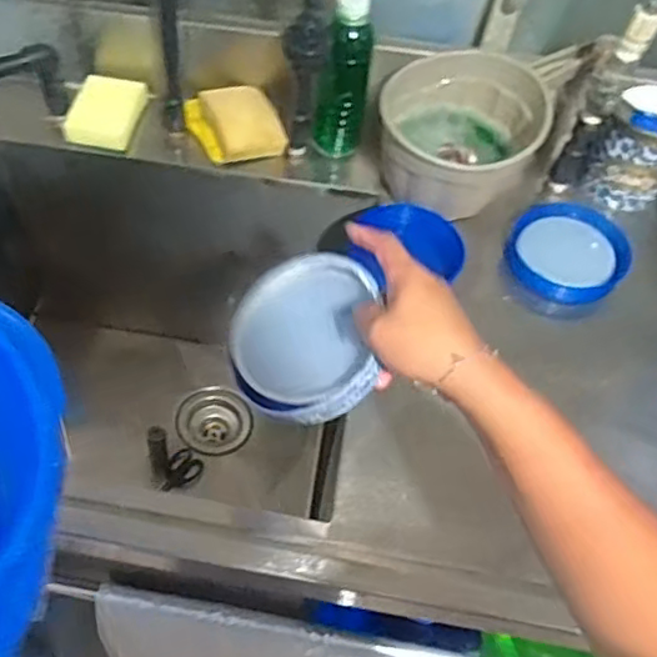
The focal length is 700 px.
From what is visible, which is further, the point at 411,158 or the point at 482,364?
the point at 411,158

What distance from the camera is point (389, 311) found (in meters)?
0.465

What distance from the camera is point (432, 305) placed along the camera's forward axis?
1.526ft

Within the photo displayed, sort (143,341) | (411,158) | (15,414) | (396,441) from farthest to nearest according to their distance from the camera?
(143,341) > (411,158) > (396,441) > (15,414)

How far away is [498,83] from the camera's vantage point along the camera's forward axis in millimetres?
867

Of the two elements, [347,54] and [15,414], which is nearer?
[15,414]

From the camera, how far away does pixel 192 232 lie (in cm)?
98.5

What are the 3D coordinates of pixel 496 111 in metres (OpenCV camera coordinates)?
(0.183, -0.236, 0.883)

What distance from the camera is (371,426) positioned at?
2.240 feet

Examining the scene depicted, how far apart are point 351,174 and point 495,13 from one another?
0.236m

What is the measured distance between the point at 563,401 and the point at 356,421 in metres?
0.264

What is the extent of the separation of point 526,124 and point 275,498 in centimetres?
58.7

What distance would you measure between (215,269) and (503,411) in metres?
0.670

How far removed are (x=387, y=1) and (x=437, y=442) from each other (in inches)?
19.62

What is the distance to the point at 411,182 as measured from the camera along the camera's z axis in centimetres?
83.0

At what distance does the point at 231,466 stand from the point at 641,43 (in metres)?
0.719

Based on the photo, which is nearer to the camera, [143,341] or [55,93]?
[55,93]

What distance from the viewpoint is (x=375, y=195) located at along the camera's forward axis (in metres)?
0.879

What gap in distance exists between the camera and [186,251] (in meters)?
1.008

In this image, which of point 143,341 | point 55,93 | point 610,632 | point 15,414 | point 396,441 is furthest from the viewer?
point 143,341

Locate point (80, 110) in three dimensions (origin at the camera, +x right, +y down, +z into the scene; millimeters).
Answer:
(-309, -262, 878)

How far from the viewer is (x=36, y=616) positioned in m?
0.268

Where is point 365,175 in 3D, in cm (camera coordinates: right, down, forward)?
(3.9, -18.0, 91.9)
